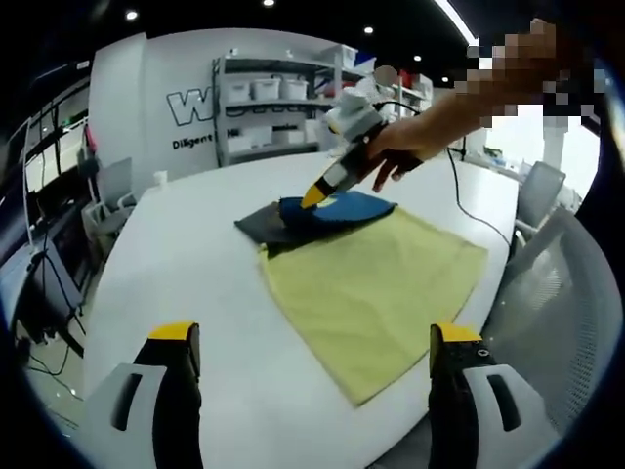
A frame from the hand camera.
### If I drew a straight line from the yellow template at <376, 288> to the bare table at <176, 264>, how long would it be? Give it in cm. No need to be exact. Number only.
32

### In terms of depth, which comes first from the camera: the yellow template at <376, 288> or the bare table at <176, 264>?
yellow template

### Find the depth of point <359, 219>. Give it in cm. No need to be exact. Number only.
41

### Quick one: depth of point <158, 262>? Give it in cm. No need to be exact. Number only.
29

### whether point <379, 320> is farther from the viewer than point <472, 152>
No

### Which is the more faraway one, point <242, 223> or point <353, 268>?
point <242, 223>

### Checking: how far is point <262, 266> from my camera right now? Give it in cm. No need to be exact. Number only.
29

